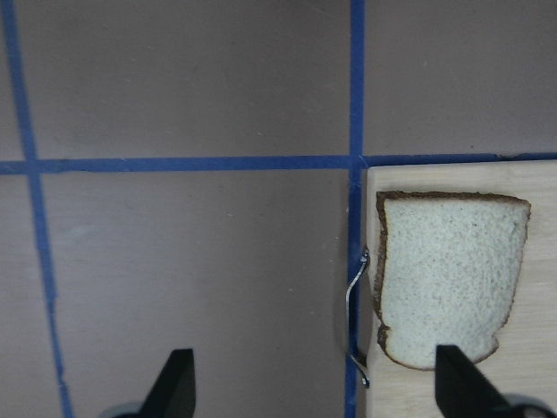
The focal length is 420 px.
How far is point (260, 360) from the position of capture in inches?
13.47

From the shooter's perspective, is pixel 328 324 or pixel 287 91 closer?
pixel 287 91

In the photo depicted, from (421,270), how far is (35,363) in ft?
1.040

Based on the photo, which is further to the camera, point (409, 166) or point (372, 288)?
point (372, 288)

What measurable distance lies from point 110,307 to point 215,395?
0.373 feet

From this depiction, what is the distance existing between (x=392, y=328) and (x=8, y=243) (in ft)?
0.977

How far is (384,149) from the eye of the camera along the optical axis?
305mm

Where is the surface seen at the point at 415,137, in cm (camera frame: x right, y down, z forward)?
(10.0, -5.2, 30.3)

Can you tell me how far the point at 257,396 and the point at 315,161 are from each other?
0.665ft

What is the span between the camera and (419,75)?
293 millimetres

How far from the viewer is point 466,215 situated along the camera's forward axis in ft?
0.956

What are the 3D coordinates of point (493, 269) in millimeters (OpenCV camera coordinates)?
(156, 44, 299)

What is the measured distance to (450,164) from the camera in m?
0.303

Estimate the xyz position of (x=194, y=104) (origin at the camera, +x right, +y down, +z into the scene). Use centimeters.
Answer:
(-6.0, -7.5, 29.7)

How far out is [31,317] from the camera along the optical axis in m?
0.333

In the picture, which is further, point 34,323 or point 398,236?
point 34,323

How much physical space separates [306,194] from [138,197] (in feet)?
0.412

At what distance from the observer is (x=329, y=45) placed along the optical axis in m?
0.288

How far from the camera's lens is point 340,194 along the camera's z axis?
0.312 meters

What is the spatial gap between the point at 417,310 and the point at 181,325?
7.22 inches

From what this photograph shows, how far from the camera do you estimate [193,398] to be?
0.477 ft
